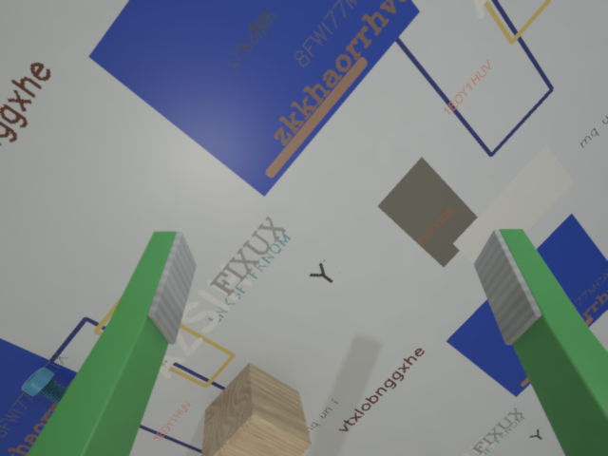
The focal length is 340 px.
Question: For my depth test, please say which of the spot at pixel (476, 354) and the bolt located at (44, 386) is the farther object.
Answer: spot at pixel (476, 354)

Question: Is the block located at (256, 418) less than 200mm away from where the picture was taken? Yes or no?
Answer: yes

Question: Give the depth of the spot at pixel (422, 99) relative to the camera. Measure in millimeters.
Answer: 130

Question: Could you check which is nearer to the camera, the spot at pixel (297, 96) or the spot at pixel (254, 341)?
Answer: spot at pixel (297, 96)

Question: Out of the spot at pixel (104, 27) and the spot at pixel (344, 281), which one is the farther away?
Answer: spot at pixel (344, 281)

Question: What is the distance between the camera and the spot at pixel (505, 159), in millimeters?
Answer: 145

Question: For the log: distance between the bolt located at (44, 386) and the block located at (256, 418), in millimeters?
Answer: 80

